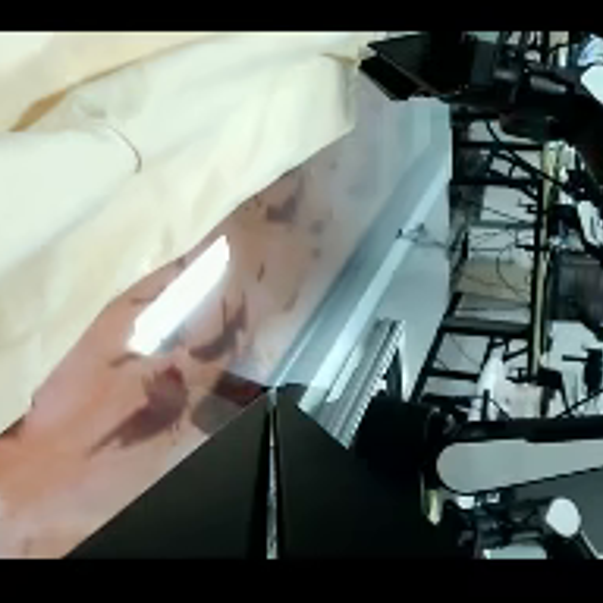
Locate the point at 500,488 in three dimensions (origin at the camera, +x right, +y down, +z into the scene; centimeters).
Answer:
(20.7, 19.5, 79.4)

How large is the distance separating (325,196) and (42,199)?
0.437 metres

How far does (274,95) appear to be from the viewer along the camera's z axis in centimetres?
55.4

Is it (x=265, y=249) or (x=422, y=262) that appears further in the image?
(x=422, y=262)

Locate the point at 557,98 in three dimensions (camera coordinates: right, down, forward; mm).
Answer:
(235, -186, 705)

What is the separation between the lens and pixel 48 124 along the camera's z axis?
1.122 ft

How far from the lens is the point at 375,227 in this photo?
0.927 metres

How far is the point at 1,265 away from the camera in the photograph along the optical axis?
317 millimetres

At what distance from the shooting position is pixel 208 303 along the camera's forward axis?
1.768 feet

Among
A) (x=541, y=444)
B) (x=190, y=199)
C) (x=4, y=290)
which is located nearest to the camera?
(x=4, y=290)

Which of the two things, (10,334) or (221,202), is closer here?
(10,334)

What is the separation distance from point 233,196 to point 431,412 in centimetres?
40.4

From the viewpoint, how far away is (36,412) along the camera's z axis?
374 mm

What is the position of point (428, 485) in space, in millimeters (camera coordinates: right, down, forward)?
(136, 198, 815)

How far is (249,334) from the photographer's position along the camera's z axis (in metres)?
0.617

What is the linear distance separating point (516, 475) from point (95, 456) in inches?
19.68

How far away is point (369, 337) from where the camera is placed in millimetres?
911

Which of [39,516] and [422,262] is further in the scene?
[422,262]

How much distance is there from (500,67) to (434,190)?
1.508ft

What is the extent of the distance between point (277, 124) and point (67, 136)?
0.246 m

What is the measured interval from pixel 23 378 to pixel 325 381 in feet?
1.440

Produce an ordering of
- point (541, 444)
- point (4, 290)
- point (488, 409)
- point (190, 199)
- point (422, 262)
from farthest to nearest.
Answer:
1. point (488, 409)
2. point (422, 262)
3. point (541, 444)
4. point (190, 199)
5. point (4, 290)

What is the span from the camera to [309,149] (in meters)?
0.634
